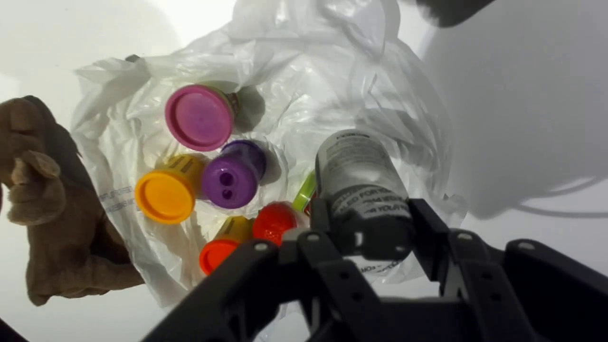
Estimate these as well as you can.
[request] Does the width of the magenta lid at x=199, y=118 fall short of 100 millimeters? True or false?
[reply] true
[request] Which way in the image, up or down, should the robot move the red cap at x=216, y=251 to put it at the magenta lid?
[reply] up
